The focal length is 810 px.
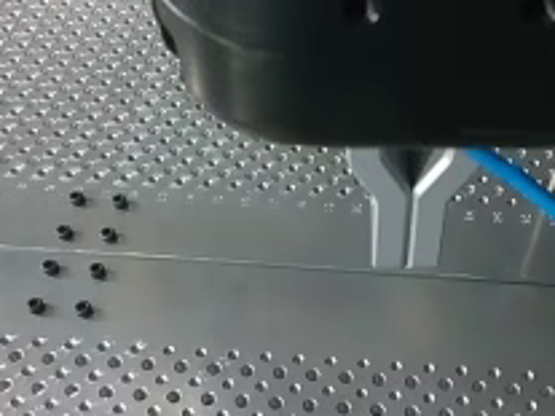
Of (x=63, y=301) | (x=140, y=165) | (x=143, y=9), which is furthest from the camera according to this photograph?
(x=143, y=9)

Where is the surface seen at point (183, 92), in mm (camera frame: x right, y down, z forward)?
(-75, -93, 665)

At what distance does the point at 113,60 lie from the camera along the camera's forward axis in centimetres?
69.0

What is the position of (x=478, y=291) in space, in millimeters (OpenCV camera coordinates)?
(132, 55, 524)

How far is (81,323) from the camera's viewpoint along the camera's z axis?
0.523 metres

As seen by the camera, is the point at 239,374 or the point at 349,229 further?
the point at 349,229

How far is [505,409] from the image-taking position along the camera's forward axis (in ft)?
1.541

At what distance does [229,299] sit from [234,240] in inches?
1.91

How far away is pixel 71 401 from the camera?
48.8 cm

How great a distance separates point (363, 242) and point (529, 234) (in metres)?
0.116

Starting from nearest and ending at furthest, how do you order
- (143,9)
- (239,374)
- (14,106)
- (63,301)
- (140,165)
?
(239,374), (63,301), (140,165), (14,106), (143,9)

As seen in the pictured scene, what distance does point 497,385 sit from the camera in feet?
1.574

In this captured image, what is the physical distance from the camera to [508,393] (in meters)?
0.481

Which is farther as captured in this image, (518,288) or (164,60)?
(164,60)

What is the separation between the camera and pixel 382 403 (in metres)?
0.476

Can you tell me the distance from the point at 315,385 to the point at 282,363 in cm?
2.5

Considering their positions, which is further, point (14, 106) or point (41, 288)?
point (14, 106)

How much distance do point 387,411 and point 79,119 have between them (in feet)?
1.095

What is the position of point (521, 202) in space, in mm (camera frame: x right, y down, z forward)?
(175, -4, 572)

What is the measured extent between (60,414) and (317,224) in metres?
0.205

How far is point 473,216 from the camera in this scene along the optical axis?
1.858 ft

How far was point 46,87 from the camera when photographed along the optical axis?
26.42 inches
